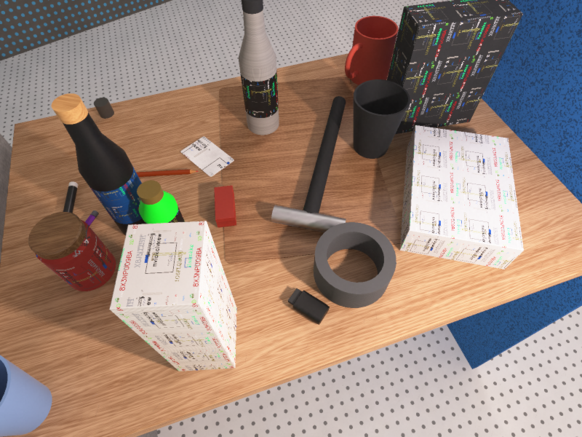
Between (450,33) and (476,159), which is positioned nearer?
(450,33)

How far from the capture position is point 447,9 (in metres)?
0.555

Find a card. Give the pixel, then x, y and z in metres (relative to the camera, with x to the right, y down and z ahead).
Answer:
(207, 156), at (-0.147, -0.110, 0.671)

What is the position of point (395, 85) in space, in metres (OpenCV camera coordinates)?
(0.168, -0.214, 0.612)

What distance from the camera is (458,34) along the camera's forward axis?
0.553 m

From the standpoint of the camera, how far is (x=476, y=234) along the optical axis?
0.512 meters

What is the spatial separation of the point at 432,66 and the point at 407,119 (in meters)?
0.103

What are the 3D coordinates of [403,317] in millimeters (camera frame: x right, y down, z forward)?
(150, 132, 508)

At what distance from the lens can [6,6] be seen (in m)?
2.110

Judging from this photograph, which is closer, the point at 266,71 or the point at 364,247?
the point at 364,247

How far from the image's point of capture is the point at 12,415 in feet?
1.253

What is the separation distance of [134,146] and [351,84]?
44.5 centimetres

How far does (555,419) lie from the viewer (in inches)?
46.38

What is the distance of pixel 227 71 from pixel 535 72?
1758 mm

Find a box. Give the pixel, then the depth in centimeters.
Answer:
[177,295], 29.9 centimeters

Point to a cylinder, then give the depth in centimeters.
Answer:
[103, 108], 71.3 centimeters

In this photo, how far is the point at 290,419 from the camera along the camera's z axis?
3.891 ft

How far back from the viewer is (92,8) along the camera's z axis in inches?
93.23

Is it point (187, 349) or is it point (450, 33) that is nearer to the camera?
point (187, 349)

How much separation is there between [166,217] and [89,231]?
95 millimetres

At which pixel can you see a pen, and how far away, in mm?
(165, 172), 643 mm
